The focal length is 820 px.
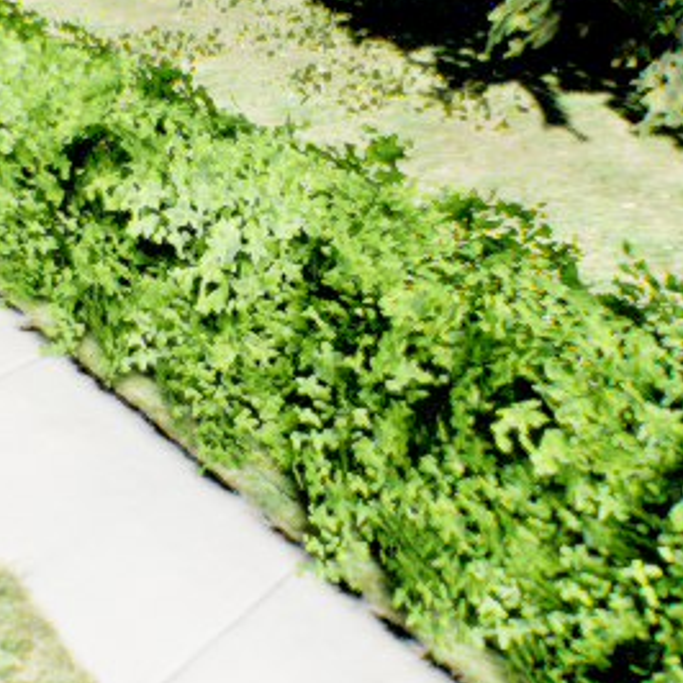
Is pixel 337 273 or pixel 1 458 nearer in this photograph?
pixel 337 273

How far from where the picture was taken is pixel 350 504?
3799 mm

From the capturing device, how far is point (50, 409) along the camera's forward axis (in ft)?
15.9

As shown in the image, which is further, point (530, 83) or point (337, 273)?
point (530, 83)

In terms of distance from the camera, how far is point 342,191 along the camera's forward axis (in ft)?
12.3

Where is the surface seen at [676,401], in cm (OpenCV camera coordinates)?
(114, 19, 308)

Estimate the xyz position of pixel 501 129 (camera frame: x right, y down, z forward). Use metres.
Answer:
(1.72, -2.38, 9.16)

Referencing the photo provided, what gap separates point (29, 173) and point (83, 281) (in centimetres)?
101

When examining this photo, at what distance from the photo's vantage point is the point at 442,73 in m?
10.5

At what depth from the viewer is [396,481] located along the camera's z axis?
12.0ft

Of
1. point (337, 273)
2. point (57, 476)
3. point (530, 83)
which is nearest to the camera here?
point (337, 273)

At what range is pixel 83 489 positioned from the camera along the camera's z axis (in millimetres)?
4404

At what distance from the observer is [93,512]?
4.30 meters

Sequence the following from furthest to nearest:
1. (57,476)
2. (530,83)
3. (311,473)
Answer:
(530,83), (57,476), (311,473)

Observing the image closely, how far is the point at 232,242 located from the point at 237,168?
69 centimetres

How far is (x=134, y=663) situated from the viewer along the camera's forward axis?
12.1ft

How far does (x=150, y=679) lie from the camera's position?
12.0 ft

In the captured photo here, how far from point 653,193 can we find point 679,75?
1.76m

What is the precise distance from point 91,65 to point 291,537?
10.4ft

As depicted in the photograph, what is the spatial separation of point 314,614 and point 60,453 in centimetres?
168

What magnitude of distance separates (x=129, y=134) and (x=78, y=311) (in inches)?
66.6

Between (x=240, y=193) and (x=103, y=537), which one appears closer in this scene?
(x=240, y=193)

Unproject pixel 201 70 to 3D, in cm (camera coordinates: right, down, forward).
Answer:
(-179, -344, 993)
